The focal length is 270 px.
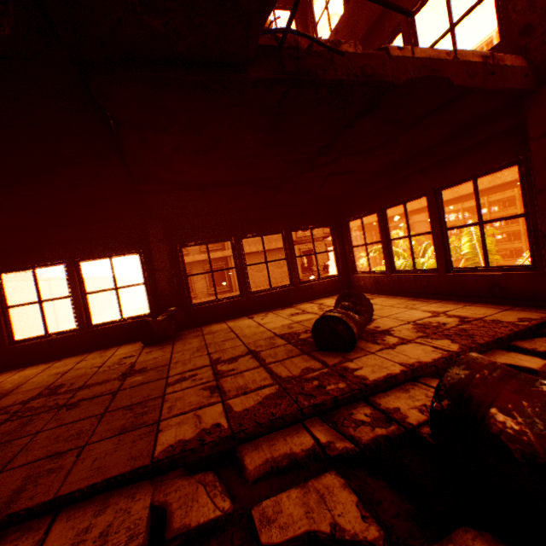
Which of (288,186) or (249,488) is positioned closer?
(249,488)

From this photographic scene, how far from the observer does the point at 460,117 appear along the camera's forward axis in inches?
135

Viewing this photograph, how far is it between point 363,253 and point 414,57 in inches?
3006

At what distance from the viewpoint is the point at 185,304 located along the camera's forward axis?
6480 mm

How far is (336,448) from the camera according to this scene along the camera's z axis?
179cm

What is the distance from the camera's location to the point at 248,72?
2.10m

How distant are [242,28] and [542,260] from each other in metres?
4.34

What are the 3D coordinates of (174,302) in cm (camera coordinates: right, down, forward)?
(-224, 67, 622)

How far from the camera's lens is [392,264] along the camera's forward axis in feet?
20.3

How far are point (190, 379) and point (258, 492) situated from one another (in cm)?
182

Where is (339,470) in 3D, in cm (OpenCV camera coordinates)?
(40, 121, 167)

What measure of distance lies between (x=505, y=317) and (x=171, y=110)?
14.3 feet

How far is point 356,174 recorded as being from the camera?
5.43 meters

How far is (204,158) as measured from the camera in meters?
3.43

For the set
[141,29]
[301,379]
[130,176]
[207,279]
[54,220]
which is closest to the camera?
[141,29]

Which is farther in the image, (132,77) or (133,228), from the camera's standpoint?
(133,228)

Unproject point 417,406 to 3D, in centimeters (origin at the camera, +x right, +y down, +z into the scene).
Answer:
(109, 101, 206)

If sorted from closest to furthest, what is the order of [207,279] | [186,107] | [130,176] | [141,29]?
[141,29] → [186,107] → [130,176] → [207,279]

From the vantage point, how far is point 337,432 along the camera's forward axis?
6.37 ft

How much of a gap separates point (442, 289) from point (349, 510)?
465 cm

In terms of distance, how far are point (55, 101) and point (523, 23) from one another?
4937mm

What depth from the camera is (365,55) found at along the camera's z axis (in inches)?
95.9

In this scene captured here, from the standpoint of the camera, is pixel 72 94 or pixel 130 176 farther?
pixel 130 176
